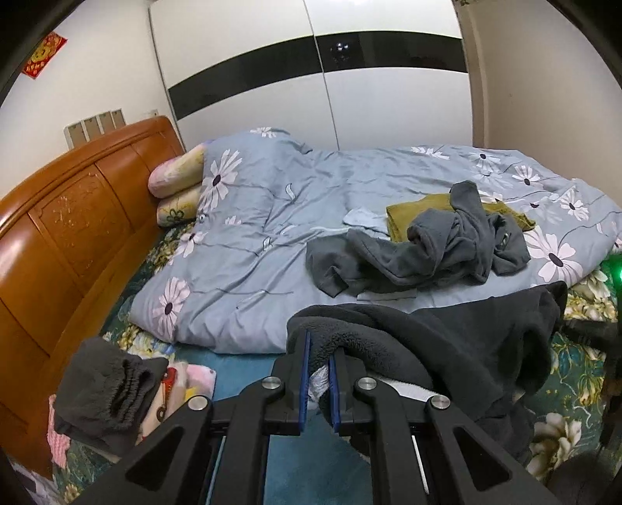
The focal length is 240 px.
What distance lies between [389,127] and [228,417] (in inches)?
65.15

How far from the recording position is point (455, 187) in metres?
0.439

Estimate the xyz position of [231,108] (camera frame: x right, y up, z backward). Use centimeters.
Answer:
(-54.3, 107.3, -122.3)

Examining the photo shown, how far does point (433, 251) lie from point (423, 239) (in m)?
0.023

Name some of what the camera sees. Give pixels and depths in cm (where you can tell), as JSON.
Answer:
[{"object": "blue flowered duvet", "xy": [253, 233], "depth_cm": 63.5}, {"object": "folded olive cloth", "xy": [412, 214]}, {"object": "crumpled grey garment", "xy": [424, 249], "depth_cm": 31.5}, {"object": "dark folded garment", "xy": [105, 392]}, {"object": "dark fleece garment", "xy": [447, 342]}, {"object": "wooden headboard", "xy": [66, 233]}]

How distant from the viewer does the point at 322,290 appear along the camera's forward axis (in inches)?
18.22

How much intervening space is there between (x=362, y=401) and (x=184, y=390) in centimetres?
34.5

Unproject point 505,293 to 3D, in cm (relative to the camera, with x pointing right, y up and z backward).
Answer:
(35.9, -3.8, -34.3)

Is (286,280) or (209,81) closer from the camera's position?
(286,280)

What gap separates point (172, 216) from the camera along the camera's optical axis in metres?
0.934

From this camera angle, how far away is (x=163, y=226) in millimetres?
968

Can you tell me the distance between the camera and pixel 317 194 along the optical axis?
84.4 centimetres

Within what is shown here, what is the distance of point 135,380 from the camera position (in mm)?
232

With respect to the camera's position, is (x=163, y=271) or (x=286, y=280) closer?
(x=286, y=280)

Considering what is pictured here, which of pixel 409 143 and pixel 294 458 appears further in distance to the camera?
pixel 409 143

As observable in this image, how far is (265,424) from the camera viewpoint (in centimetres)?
6.2

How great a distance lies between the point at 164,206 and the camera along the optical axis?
3.044 ft

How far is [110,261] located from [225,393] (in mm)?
738
